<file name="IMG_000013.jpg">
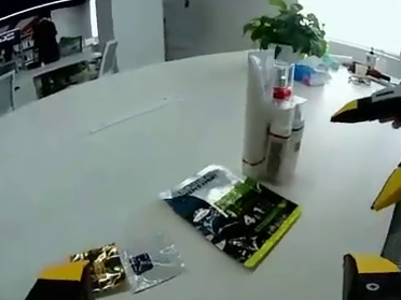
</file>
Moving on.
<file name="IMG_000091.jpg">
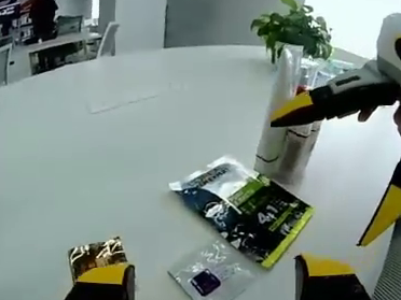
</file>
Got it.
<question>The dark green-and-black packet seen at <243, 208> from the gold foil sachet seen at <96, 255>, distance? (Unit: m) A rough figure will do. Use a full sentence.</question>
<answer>As the crow flies, the dark green-and-black packet seen at <243, 208> to the gold foil sachet seen at <96, 255> is 0.18 m.</answer>
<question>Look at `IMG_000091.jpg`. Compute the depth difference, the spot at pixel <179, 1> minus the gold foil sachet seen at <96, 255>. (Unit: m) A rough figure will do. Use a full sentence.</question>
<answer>From the viewpoint, the spot at pixel <179, 1> is farther than the gold foil sachet seen at <96, 255> by approximately 2.91 m.</answer>
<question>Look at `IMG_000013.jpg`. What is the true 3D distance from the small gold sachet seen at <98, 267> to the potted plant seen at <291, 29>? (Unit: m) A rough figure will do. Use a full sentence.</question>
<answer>The real-world distance between the small gold sachet seen at <98, 267> and the potted plant seen at <291, 29> is approximately 1.04 m.</answer>
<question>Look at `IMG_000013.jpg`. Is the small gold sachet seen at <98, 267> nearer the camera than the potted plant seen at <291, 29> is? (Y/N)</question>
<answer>Y</answer>
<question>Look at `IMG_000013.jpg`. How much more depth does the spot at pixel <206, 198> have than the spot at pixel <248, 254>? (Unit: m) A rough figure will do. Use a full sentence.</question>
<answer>Seen from the camera, the spot at pixel <206, 198> lies further off than the spot at pixel <248, 254> by about 0.08 m.</answer>
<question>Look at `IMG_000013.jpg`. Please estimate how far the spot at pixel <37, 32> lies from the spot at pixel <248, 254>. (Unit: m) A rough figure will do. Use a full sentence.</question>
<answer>The spot at pixel <37, 32> and the spot at pixel <248, 254> are 4.03 m apart.</answer>
